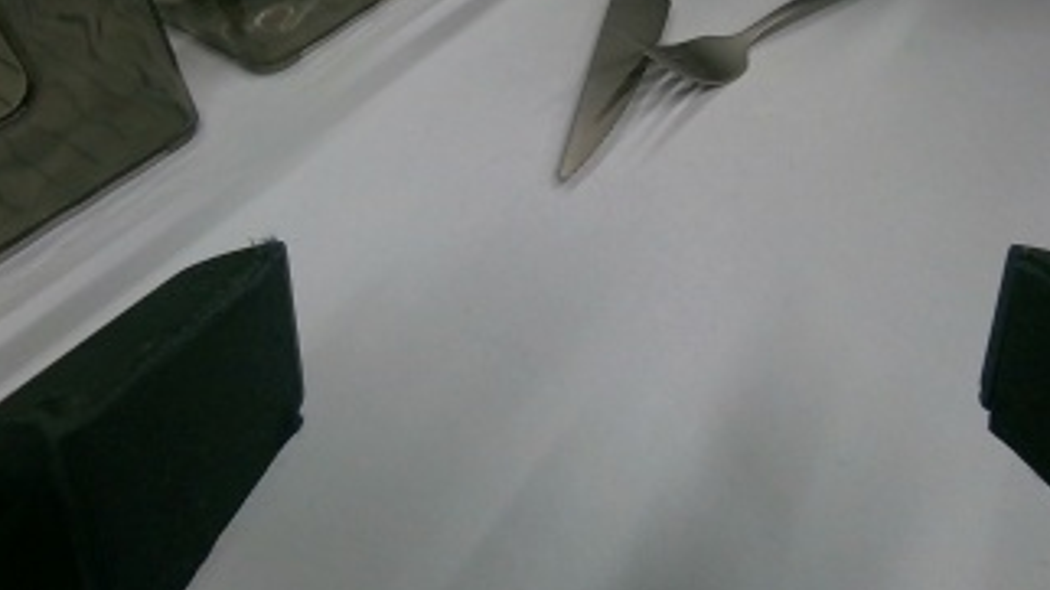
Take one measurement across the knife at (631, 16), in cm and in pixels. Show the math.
Real span ~ 2.1 cm
Endpoints: (606, 8), (662, 26)
Span in pixels = sqrt((662 - 606)**2 + (26 - 8)**2) = 59 px
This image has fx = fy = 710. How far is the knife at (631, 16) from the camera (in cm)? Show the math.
Depth = focal length * real span / span in pixels = 710 * 2.1 / 59 = 25.3 cm
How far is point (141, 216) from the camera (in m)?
0.182
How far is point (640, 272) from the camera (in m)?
0.181
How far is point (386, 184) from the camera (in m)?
0.195
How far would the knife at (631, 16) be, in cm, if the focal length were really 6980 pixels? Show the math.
Depth = focal length * real span / span in pixels = 6980 * 2.1 / 59 = 248.4 cm
